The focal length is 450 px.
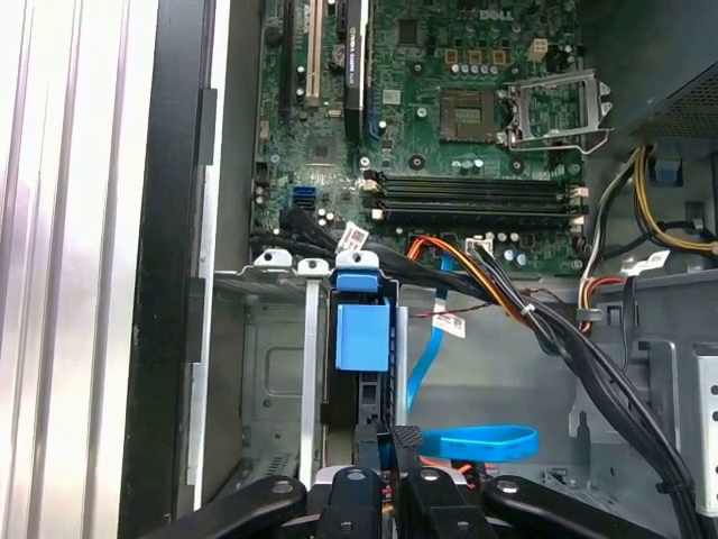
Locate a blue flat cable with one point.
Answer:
(477, 441)

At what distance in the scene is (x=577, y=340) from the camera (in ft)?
0.808

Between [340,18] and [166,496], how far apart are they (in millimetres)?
326

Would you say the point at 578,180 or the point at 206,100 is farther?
the point at 578,180

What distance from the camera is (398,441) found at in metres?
0.144

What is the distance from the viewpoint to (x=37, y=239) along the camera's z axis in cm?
34.1

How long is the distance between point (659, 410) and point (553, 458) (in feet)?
0.260

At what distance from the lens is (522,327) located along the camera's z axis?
338 millimetres

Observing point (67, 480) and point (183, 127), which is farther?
point (67, 480)

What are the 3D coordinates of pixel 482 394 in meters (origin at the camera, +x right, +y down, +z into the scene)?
(0.094, 0.088, 0.331)

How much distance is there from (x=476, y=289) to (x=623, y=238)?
0.148 meters

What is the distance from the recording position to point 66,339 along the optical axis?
1.093 feet

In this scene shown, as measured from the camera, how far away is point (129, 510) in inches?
6.07

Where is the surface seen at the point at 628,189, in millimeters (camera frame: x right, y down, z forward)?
(207, -66, 335)

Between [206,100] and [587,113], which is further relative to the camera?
[587,113]

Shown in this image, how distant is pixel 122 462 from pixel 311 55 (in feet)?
0.945

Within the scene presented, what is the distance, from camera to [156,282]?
163 millimetres

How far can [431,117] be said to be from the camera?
33.4cm
